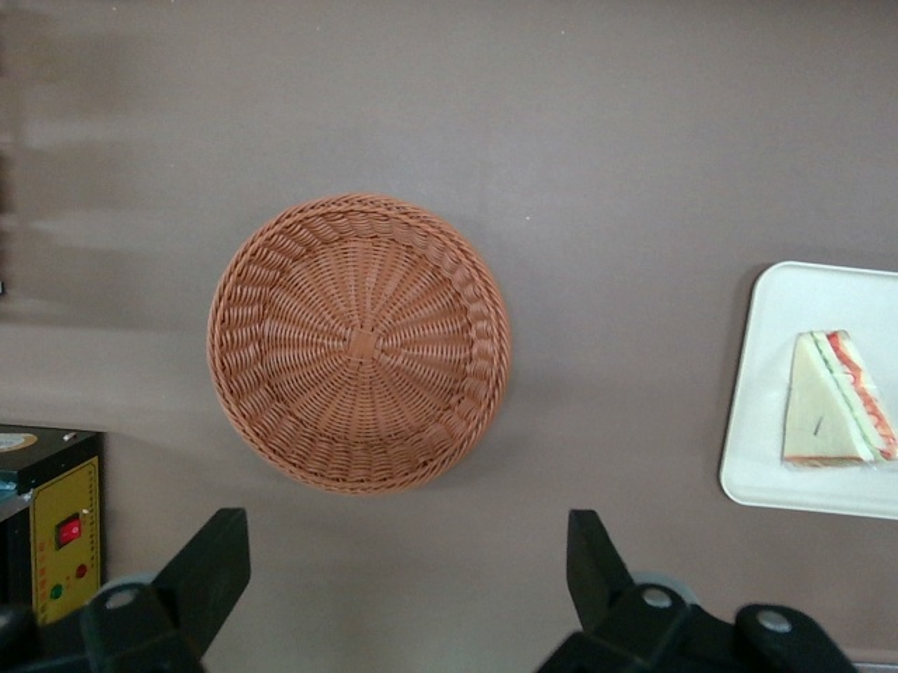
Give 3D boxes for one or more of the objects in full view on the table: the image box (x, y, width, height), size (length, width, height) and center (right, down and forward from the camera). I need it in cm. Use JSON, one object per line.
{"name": "brown wicker basket", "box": [208, 193, 301, 301], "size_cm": [28.2, 28.2, 5.5], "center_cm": [-8.6, 0.9, 55.2]}

